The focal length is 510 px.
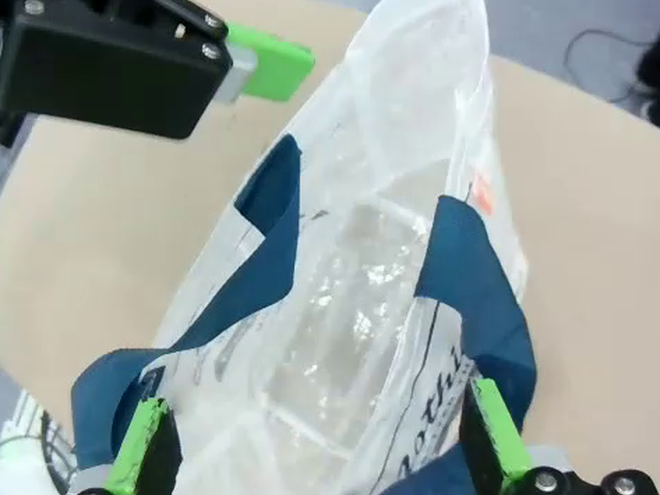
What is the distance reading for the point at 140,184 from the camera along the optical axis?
1.942ft

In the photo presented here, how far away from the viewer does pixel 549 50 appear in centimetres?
129.1

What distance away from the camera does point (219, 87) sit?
5.22 inches

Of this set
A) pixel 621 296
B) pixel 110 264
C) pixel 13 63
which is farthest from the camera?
pixel 110 264

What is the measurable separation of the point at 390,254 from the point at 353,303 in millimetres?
56

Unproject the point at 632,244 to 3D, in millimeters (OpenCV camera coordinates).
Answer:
(256, -3, 377)

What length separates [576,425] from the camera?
366 mm

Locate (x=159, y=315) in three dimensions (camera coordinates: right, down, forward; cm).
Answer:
(-19.0, 7.6, 54.1)

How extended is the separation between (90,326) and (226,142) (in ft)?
0.918

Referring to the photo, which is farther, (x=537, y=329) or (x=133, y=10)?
(x=537, y=329)

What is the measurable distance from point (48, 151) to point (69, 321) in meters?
0.262

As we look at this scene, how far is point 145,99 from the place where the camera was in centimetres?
12.3

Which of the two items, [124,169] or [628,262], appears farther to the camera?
[124,169]

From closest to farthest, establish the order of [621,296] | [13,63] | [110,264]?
[13,63] → [621,296] → [110,264]

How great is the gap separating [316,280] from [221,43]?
353mm

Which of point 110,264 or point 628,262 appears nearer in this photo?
point 628,262

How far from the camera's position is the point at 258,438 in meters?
0.464

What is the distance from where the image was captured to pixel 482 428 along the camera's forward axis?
111mm

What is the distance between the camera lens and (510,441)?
3.95 inches

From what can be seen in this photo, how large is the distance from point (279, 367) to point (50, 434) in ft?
1.641

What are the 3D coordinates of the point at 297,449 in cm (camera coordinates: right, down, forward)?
(-2.9, 19.3, 45.6)

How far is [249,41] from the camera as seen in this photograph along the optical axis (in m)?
0.149
